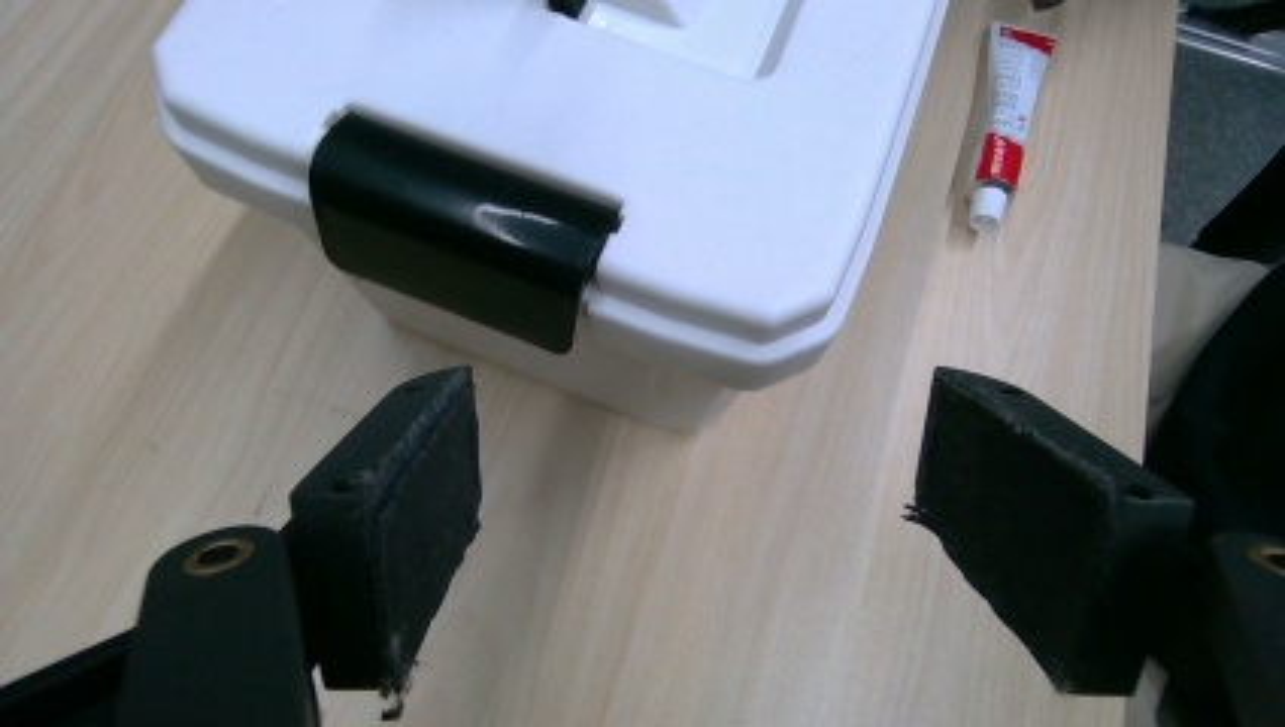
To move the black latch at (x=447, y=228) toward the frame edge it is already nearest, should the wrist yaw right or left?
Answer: right
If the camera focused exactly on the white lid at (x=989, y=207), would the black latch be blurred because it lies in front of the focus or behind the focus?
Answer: in front of the focus
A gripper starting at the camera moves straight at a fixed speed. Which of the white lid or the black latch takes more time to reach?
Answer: the white lid
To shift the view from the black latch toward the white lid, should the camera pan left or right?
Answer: right
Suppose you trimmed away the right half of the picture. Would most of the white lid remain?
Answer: no
